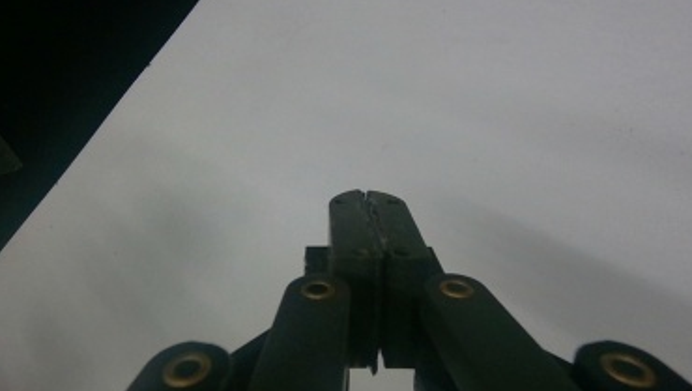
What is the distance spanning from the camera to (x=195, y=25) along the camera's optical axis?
33.8 centimetres

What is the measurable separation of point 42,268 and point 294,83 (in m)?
0.227

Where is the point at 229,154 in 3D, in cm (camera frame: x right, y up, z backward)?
(-7.4, 2.6, -25.4)

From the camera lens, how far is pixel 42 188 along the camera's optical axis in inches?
13.34

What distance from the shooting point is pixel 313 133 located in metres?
0.232

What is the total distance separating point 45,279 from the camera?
27.6cm

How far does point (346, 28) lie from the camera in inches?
10.17

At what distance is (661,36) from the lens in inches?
6.94

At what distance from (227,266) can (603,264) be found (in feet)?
0.563

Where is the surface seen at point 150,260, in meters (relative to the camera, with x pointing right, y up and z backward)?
(-0.120, -0.040, -0.243)

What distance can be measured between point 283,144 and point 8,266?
9.81 inches

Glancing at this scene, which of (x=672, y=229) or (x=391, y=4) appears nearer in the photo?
(x=672, y=229)

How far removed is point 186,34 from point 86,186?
5.83 inches

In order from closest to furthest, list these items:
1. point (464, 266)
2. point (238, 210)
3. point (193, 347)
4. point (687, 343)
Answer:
1. point (193, 347)
2. point (687, 343)
3. point (464, 266)
4. point (238, 210)

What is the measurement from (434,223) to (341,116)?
3.35 inches

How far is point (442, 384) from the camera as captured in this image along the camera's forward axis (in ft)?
0.220

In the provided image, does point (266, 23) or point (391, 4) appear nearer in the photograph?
point (391, 4)

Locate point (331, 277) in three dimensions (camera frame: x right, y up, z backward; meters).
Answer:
(-0.003, -0.016, -0.078)

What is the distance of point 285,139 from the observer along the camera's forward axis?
240 mm

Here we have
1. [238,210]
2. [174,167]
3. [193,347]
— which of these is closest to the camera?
[193,347]

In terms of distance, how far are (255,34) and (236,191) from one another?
0.427 feet

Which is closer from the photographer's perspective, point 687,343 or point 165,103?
point 687,343

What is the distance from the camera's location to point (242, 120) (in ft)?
0.860
